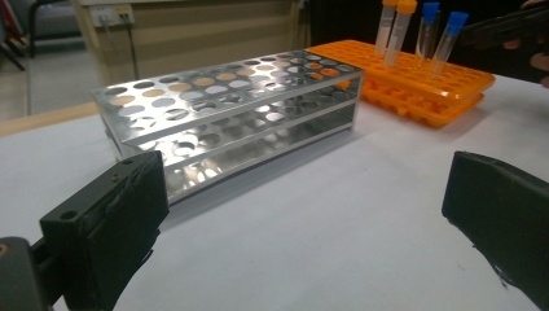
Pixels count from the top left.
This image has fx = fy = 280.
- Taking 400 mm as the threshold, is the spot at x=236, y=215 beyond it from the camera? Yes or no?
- no
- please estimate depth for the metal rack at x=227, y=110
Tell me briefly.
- I'd estimate 214 mm.
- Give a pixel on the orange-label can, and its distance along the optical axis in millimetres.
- I can't see the orange-label can here.
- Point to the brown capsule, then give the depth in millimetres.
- I don't see any brown capsule in this image.
